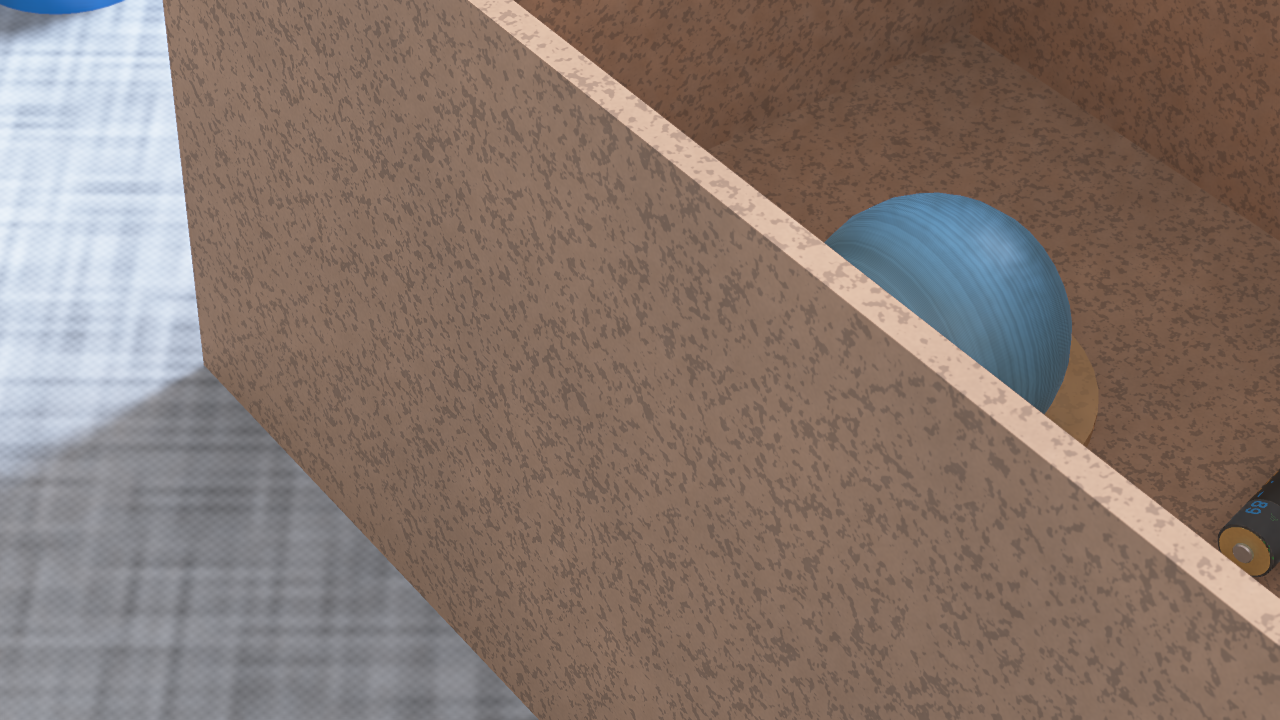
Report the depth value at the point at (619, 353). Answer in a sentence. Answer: The camera sees the point at (619, 353) at a depth of 43.1 cm.
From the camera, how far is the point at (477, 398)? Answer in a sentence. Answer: In camera coordinates, the point at (477, 398) has a depth of 48.6 cm.
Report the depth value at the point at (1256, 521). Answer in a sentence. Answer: The range from the camera to the point at (1256, 521) is 55.3 cm.
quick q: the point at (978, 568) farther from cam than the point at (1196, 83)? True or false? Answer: false
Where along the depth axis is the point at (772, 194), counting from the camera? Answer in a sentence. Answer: The estimated depth of the point at (772, 194) from the camera is 66.0 cm.
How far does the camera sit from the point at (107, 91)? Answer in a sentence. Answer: Relative to the camera, the point at (107, 91) sits at a depth of 68.9 cm.
